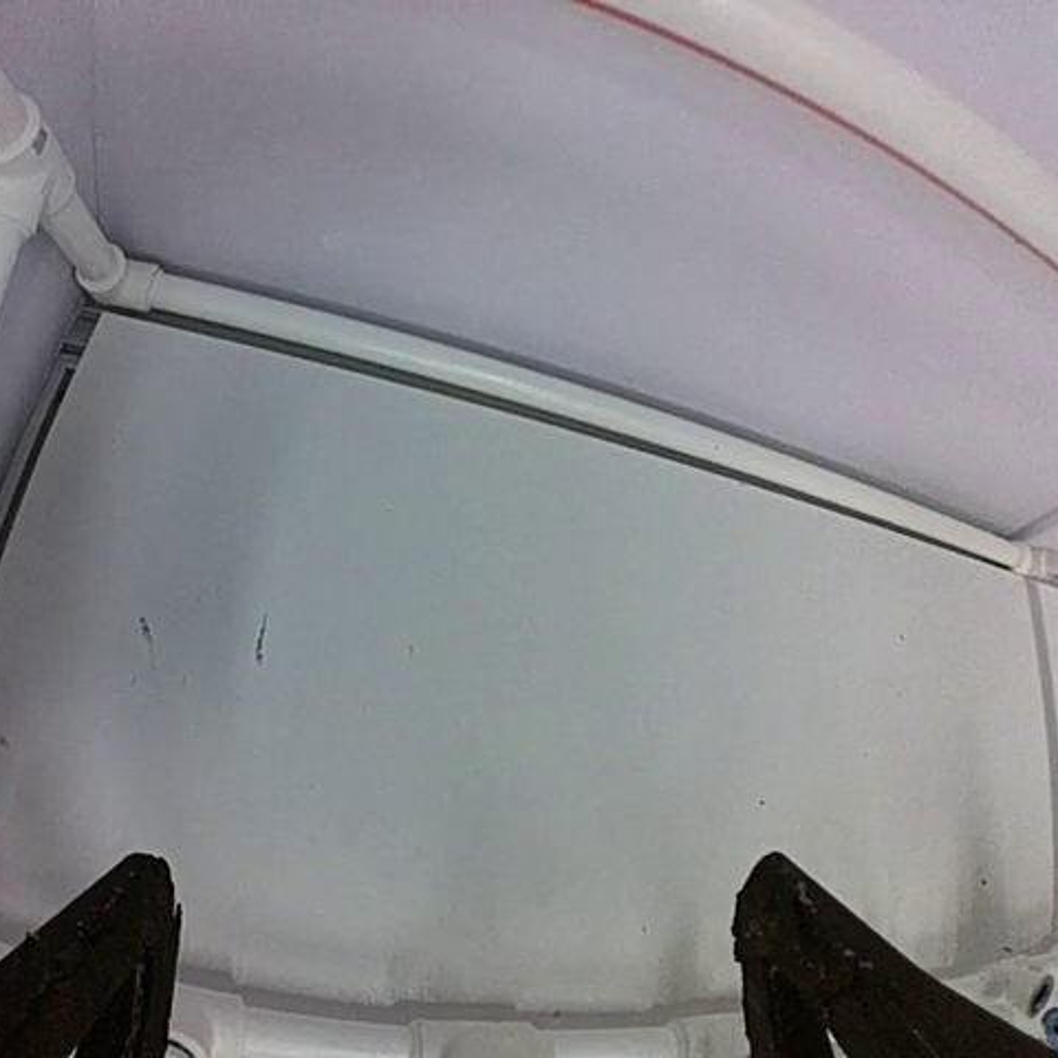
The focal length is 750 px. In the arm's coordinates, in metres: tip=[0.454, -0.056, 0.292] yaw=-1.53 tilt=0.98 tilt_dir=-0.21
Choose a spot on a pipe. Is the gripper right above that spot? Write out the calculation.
Pipe: at (382, 347)
Going straight down, the gripper lands at: (263, 877)
Offset right in the image ≈ 0.041 m
Offset up in the image ≈ 0.330 m
Image right, in the arm's axes = (cos(yaw), sin(yaw)) = (cos(-1.53), sin(-1.53)) = (0.041, -0.999)
Image up, in the arm's axes = (-sin(yaw), cos(yaw)) = (0.999, 0.041)
Move = offset right × image right + offset up × image up = 0.041 × (0.041, -0.999) + 0.330 × (0.999, 0.041) = (0.331, -0.027) m
Goal = tip + move = (0.454, -0.056) + (0.331, -0.027) = (0.785, -0.083) m
Distance to move = √(0.331² + (-0.027)²) = 0.332 m
Lined up (within 0.02 m)? 0.332 ≥ 0.02, so no
